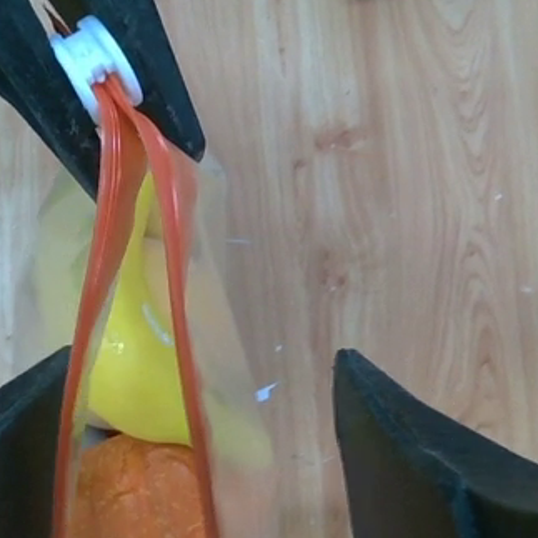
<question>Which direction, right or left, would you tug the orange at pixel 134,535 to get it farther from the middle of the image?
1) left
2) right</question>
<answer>1</answer>
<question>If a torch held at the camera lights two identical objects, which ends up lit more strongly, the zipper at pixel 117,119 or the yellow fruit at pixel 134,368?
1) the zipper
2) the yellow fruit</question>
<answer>1</answer>
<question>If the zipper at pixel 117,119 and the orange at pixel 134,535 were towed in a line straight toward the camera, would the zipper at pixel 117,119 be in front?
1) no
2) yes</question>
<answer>2</answer>
